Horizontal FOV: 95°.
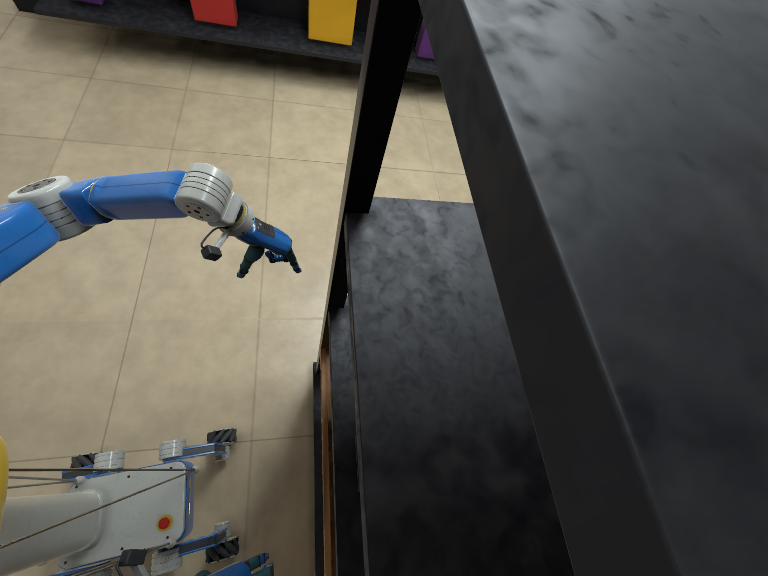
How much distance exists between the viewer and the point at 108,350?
1.677 metres

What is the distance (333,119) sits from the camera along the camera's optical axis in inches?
108.07

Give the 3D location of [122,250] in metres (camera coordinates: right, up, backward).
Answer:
(-1.416, 0.203, -1.915)

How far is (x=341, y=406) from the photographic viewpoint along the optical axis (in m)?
0.944

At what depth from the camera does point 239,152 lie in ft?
7.870

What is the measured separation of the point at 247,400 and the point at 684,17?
184.4cm

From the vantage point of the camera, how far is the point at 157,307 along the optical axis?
1.815m

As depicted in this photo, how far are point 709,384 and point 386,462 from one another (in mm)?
450

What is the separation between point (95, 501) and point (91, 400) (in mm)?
629

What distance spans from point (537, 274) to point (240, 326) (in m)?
1.922

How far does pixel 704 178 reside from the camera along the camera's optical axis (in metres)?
0.158

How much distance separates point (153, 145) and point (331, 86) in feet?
4.735

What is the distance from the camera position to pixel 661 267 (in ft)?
0.411

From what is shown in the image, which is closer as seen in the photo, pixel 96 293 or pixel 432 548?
pixel 432 548

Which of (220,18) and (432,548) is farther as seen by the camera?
(220,18)

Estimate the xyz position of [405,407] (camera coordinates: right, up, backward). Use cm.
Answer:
(3.2, -17.9, -53.1)

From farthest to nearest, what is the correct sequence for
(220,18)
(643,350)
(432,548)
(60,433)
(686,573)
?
(220,18) → (60,433) → (432,548) → (643,350) → (686,573)

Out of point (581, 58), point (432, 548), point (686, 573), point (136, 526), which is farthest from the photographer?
point (136, 526)

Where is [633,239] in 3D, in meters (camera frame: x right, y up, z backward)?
(0.091, 0.018, -0.129)

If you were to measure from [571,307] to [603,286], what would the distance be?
0.58 inches

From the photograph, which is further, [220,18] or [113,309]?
[220,18]

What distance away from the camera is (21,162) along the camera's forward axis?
203.1cm

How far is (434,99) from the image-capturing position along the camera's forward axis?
10.298 feet
